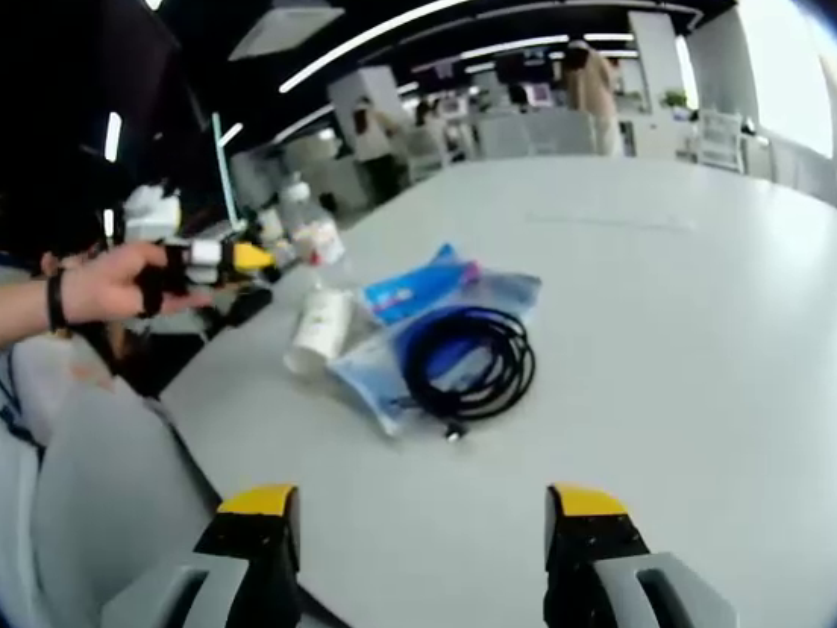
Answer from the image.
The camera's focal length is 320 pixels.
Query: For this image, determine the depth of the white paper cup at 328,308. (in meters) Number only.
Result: 0.328
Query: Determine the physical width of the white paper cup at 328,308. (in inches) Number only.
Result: 1.9
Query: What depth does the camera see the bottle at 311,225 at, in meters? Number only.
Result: 0.382
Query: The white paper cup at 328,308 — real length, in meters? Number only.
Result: 0.098
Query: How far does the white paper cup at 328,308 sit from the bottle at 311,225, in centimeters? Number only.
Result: 13.5
